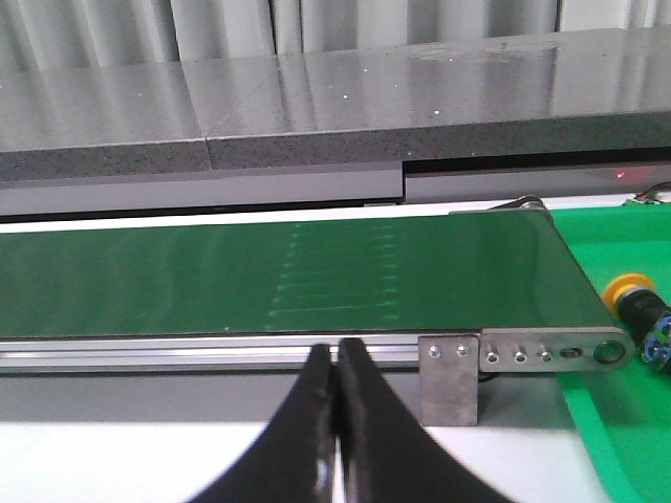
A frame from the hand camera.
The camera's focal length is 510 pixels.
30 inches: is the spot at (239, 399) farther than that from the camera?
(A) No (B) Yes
(A) No

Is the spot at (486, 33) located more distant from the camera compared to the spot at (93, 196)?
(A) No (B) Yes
(B) Yes

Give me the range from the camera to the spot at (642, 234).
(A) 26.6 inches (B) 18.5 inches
(B) 18.5 inches

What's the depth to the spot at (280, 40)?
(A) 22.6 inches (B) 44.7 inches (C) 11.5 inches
(B) 44.7 inches

